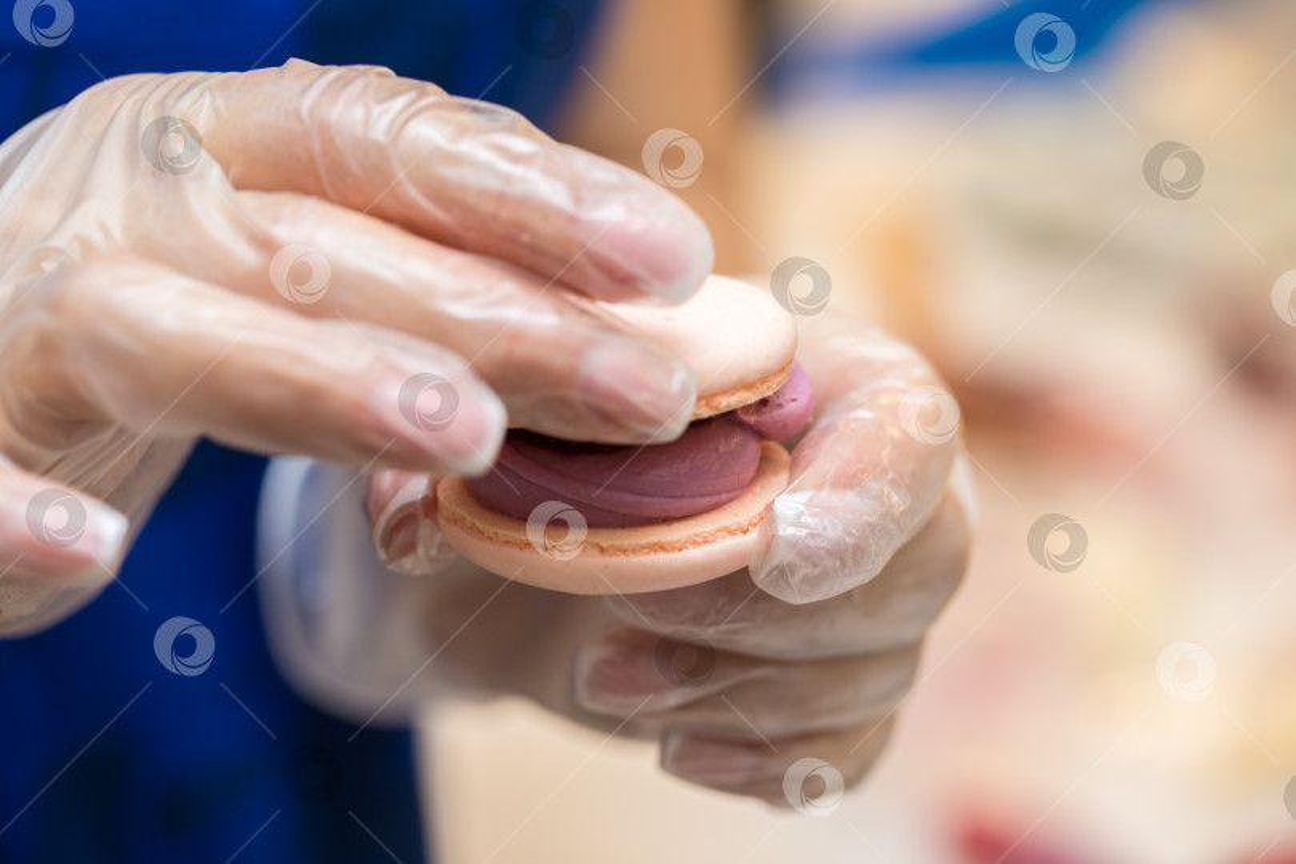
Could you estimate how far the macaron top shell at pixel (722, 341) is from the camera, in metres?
Roughly 0.152 metres from the viewpoint.

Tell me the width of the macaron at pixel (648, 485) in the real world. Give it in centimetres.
Something like 4.9 centimetres.

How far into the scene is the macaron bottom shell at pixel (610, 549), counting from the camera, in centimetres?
Maybe 15.3 centimetres.

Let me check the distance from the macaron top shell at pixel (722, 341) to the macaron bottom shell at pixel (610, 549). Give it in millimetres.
Best guess: 30 millimetres.

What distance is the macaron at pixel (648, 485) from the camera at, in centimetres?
That's 15.5 centimetres.

